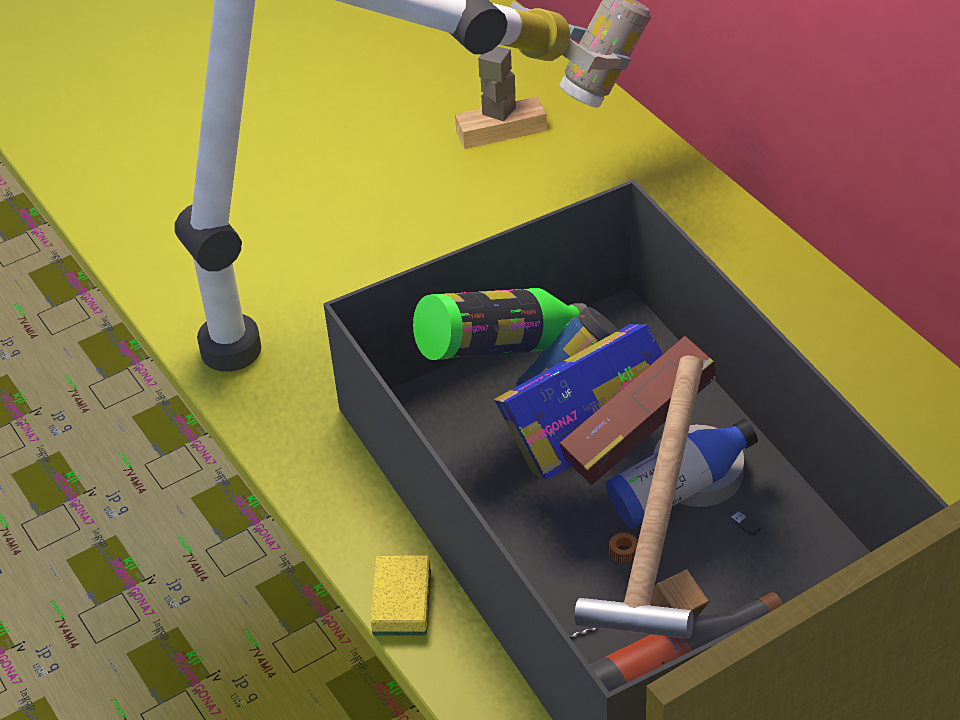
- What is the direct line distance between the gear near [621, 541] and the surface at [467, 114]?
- approx. 0.74 meters
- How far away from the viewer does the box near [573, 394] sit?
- approx. 1.97 meters
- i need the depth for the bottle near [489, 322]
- approx. 2.00 meters
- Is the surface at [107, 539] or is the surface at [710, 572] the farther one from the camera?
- the surface at [107, 539]
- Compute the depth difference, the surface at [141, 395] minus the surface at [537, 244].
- approx. 1.24 meters
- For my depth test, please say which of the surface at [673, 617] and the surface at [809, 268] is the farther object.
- the surface at [809, 268]
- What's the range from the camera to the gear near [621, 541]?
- approx. 2.01 meters
